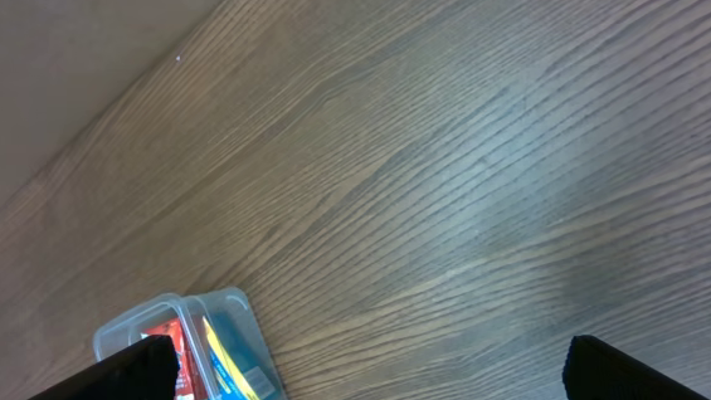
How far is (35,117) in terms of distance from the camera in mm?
510

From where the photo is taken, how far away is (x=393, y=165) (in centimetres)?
39.2

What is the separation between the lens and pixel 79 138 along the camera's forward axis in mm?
574

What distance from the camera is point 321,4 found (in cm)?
41.8

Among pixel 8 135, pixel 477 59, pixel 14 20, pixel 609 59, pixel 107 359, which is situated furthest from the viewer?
pixel 8 135

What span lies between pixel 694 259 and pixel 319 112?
0.34m

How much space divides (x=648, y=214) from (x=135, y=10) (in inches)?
20.43

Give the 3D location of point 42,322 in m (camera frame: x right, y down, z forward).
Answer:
(-0.475, 0.186, 0.621)

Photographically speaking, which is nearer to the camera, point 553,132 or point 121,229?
point 553,132

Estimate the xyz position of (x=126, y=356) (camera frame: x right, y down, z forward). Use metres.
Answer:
(-0.045, 0.031, 0.080)

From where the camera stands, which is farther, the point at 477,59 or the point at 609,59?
the point at 477,59

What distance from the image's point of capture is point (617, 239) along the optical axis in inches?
12.50

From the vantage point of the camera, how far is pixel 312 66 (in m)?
0.42

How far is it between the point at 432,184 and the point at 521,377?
0.616 ft

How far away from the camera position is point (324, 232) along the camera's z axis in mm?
424

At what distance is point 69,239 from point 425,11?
0.57 meters

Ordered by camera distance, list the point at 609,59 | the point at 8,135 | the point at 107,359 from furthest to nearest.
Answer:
1. the point at 8,135
2. the point at 609,59
3. the point at 107,359

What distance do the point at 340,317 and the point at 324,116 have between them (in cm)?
20.7

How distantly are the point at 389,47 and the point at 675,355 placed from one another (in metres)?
0.35

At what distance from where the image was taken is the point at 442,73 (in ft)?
1.22

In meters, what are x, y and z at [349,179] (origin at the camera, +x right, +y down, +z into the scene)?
(-0.006, -0.021, 0.411)

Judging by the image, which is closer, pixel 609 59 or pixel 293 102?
pixel 609 59

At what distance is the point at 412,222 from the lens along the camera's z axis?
1.264 feet
